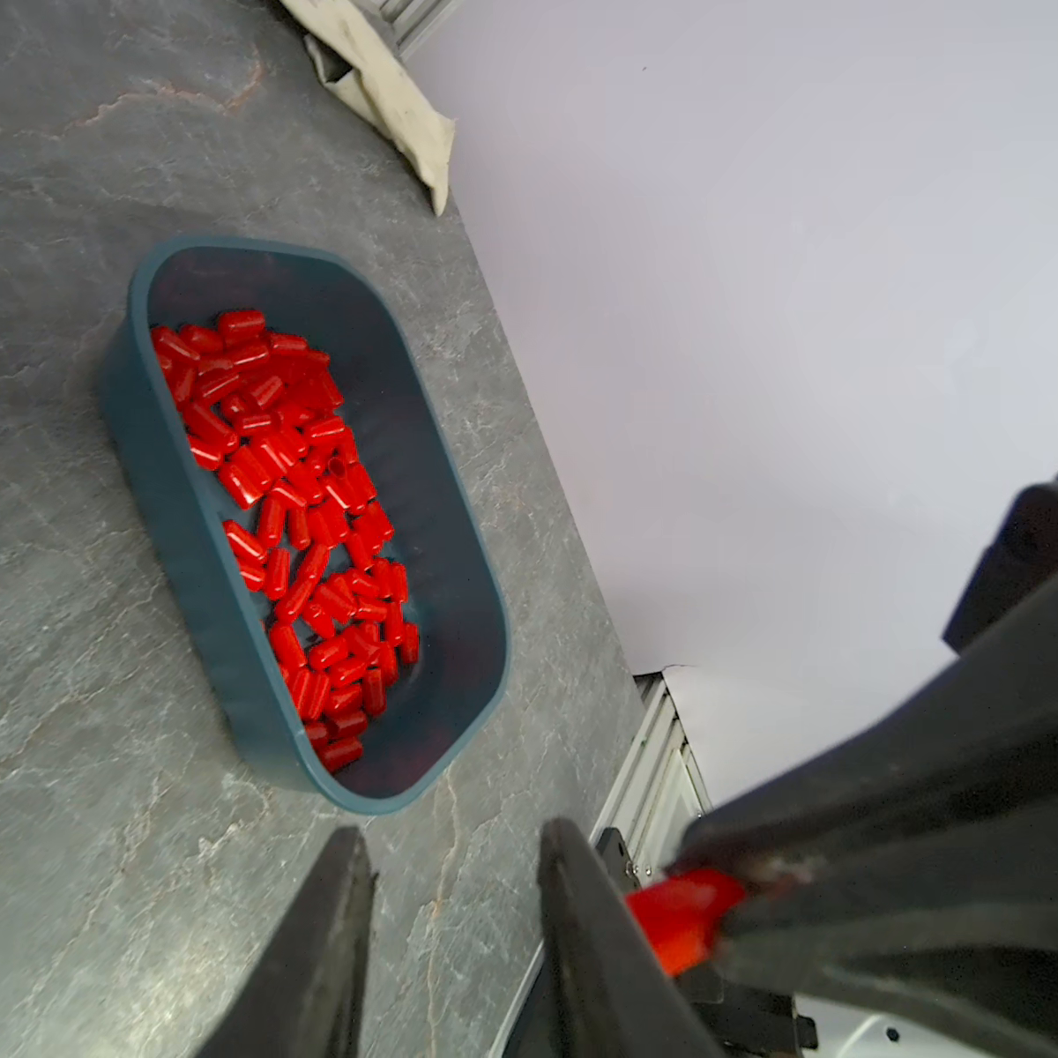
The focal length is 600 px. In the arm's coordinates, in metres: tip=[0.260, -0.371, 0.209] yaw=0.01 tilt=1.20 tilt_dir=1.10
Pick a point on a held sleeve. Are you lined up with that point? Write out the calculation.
Held sleeve: pixel (681, 910)
Where the gripper would land if lowered vertically: (18, 868)
Gap right in the picture ≈ 0.018 m
Gap up in the picture ≈ -0.007 m
Picture right, in the arm's axes = (cos(yaw), sin(yaw)) = (cos(0.01), sin(0.01)) = (1.000, 0.010)
Picture up, in the arm's axes = (-sin(yaw), cos(yaw)) = (-0.010, 1.000)
Move = gap right × picture right + gap up × picture up = 0.018 × (1.000, 0.010) + (-0.007) × (-0.010, 1.000) = (0.018, -0.007) m
Goal = tip + move = (0.260, -0.371) + (0.018, -0.007) = (0.278, -0.378) m
Distance to move = √(0.018² + (-0.007)²) = 0.019 m
Lined up (within 0.02 m)? 0.019 < 0.02, so yes
